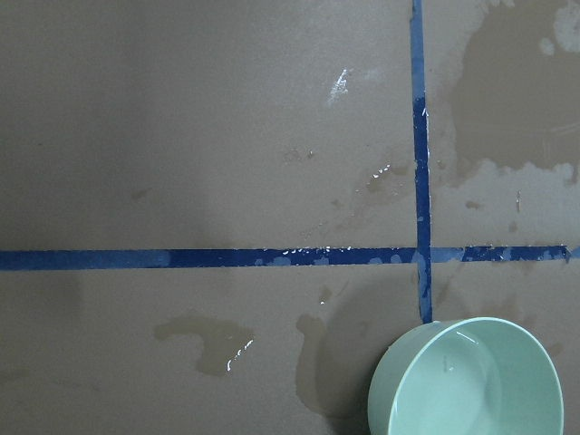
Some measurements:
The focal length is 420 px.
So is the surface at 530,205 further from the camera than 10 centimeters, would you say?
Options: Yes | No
Yes
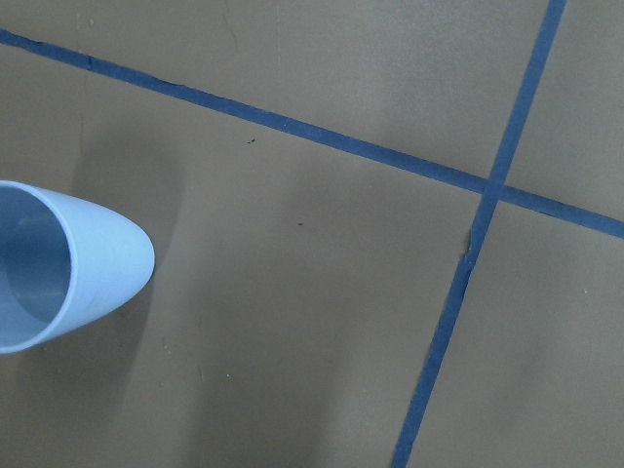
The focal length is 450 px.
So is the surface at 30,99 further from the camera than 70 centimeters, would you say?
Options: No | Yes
No
